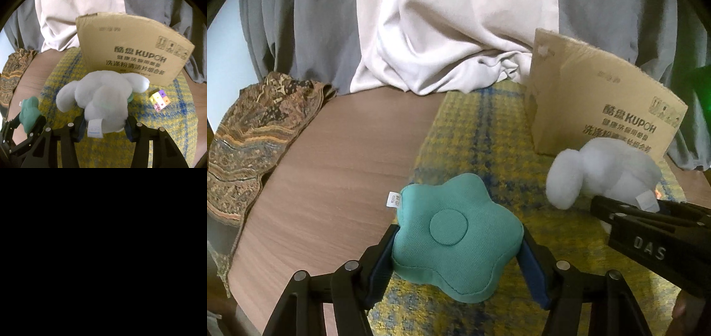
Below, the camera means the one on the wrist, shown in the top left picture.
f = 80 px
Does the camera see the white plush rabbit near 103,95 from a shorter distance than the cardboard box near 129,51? Yes
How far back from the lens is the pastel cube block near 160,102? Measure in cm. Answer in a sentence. The pastel cube block near 160,102 appears at a camera distance of 14.2 cm.
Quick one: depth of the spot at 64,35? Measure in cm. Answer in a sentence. The spot at 64,35 lies at roughly 26.8 cm from the camera.
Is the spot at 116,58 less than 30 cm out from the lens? Yes
